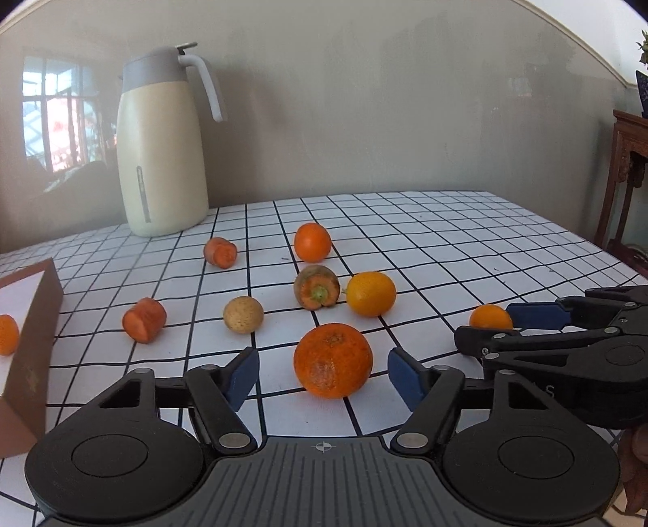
Input: Estimate the true distance between the checked tablecloth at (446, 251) and the yellow-orange fruit at (371, 293). Answer in cm. Tell me briefly.
Output: roughly 16.2 cm
Input: Test: the yellow-orange fruit at (371, 293) width greater than 6 cm?
Output: No
Input: The round tan fruit at (243, 314) width? Answer in cm. Answer in a sentence.
Output: It measures about 3.0 cm.
Input: how far the round tan fruit at (243, 314) from the cream thermos jug at (162, 150)
Answer in cm. Tell me briefly.
Output: Just about 28.5 cm.
Input: Which lies at the greater depth: the cream thermos jug or the yellow-orange fruit at (371, 293)? Tell me briefly.
Output: Looks like the cream thermos jug.
